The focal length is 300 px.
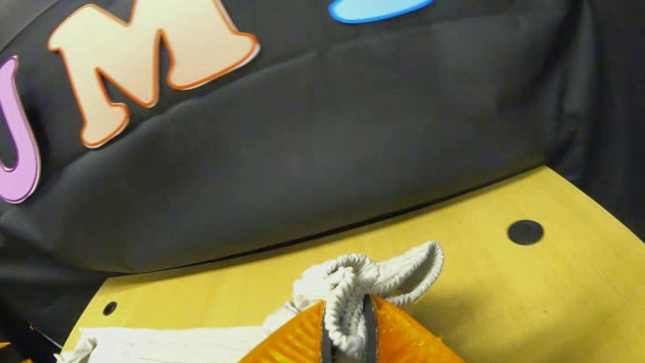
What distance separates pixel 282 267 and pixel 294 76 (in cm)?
27.9

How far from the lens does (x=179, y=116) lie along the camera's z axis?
1.176 feet

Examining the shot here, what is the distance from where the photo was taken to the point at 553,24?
0.295 metres

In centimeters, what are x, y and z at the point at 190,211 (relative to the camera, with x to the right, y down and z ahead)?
(-20.0, 5.1, 40.1)

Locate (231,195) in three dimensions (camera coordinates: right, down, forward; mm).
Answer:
(-129, 23, 391)

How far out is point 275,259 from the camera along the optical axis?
363 mm

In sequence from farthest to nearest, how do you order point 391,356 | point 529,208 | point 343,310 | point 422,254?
point 529,208 → point 422,254 → point 343,310 → point 391,356

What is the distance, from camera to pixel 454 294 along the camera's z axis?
8.69 inches

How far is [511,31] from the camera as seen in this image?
0.321 metres

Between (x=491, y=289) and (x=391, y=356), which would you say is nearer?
(x=391, y=356)

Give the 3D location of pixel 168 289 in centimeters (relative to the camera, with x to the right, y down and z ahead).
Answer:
(-23.6, 18.4, 36.4)

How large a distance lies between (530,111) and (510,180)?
14.0 cm

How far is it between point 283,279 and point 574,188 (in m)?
0.398

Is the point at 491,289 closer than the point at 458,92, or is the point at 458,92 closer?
the point at 491,289

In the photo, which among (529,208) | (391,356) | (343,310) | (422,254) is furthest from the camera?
(529,208)

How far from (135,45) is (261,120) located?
0.231 metres

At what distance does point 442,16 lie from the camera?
32.4 cm

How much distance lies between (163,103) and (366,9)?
312 millimetres

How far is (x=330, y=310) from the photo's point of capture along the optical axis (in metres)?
0.108

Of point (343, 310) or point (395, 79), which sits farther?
point (395, 79)

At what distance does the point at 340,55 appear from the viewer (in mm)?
350

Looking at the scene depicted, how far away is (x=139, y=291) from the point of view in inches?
15.03

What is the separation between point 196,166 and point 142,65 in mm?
188
